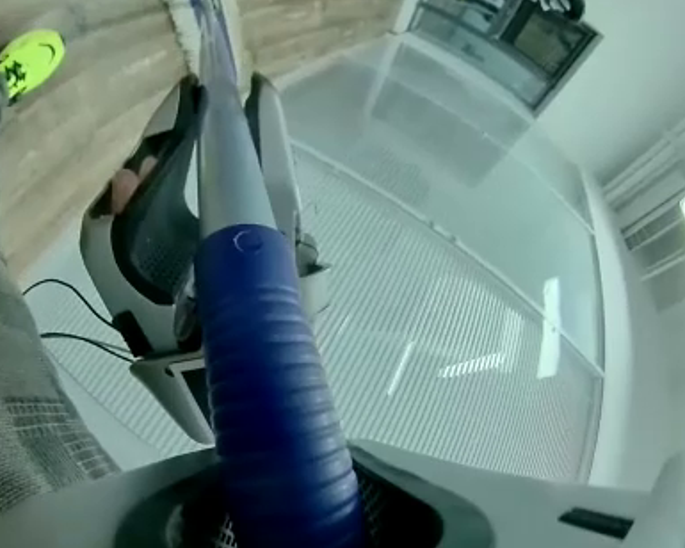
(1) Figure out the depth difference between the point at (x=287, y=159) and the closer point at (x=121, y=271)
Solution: Roughly 64 millimetres.
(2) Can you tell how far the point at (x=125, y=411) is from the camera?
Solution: Looks like 534 millimetres.
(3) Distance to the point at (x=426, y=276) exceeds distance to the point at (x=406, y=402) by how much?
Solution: Roughly 253 millimetres farther from the camera.
